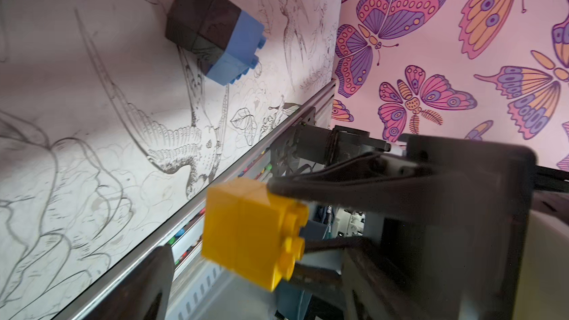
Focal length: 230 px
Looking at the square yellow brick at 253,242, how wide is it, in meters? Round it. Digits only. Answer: 0.05
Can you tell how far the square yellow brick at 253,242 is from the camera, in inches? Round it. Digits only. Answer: 4
